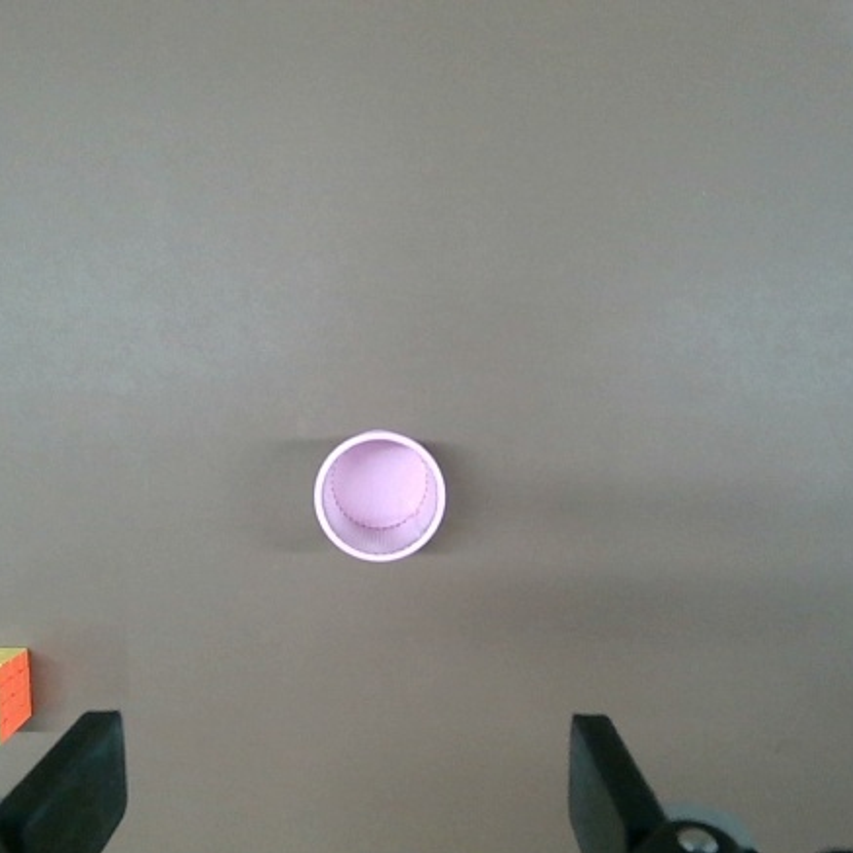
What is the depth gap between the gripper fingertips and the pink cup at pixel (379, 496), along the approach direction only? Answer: 0.447 m.
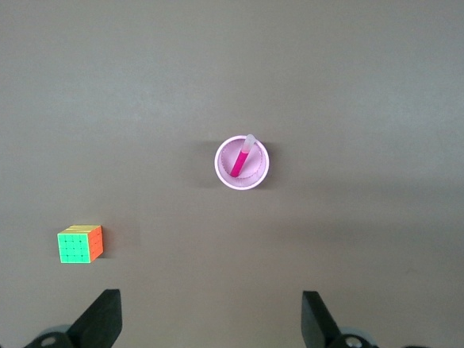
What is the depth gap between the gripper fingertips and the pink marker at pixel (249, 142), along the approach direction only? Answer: 0.343 m.
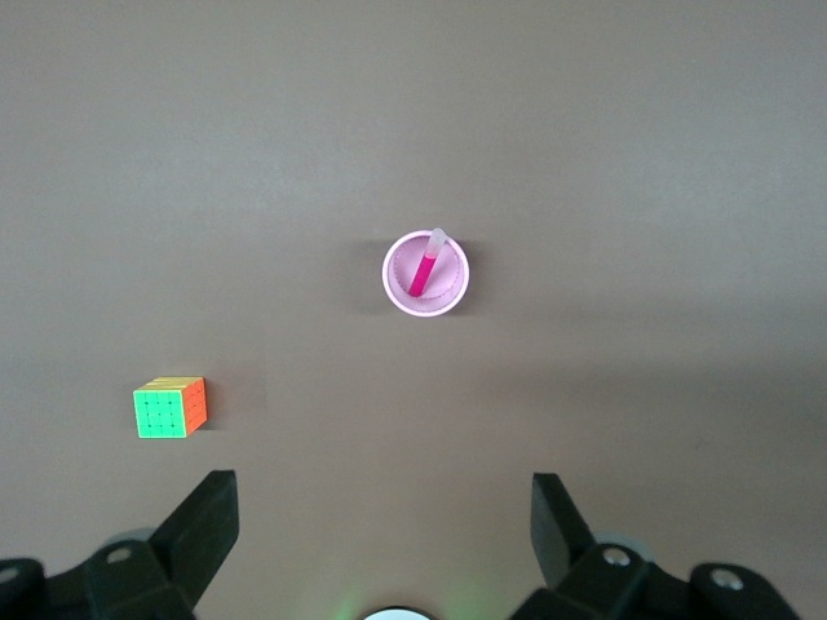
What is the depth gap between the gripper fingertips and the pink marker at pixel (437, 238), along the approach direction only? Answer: 0.352 m.
